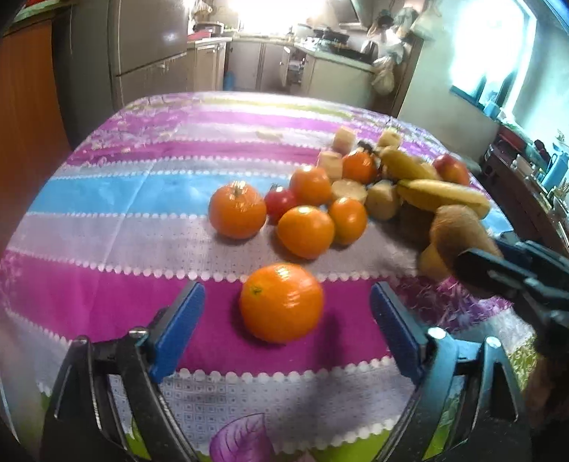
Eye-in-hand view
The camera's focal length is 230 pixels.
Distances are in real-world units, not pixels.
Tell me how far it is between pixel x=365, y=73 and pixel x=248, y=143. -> 148.1 centimeters
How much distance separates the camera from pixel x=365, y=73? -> 121.8 centimeters
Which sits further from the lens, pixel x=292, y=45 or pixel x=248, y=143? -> pixel x=292, y=45
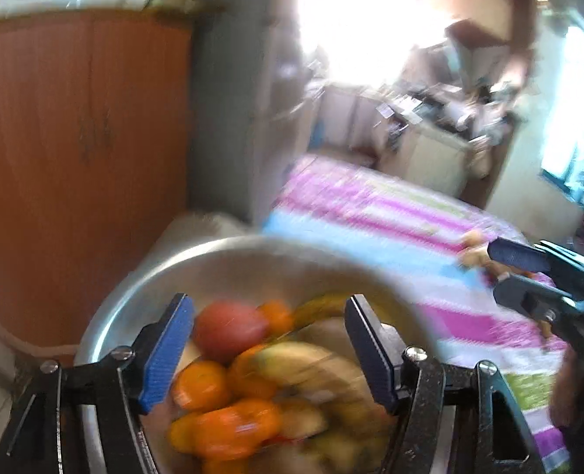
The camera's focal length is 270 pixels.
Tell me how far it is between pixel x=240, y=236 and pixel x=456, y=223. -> 57.1 centimeters
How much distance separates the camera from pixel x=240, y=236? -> 26.8 centimeters
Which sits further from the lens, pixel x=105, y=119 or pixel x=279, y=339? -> pixel x=105, y=119
